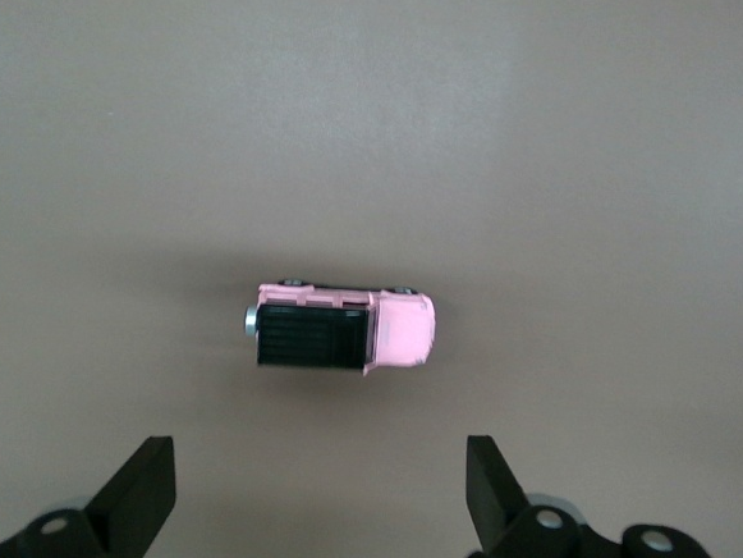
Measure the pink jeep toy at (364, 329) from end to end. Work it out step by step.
Physical span ≈ 12.9 cm
Edge pixels: (244, 320), (432, 334)
Span in the image = √((432 − 244)² + (334 − 320)²) = 189 px
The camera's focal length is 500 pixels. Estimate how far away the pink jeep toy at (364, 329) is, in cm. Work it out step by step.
Depth = focal length × physical span / span in the image = 500 × 12.9 / 189 = 34.1 cm
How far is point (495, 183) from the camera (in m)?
0.36
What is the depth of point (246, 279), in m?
0.36
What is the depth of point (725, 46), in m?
0.35
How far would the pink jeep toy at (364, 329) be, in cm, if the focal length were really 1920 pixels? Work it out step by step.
Depth = focal length × physical span / span in the image = 1920 × 12.9 / 189 = 131.0 cm
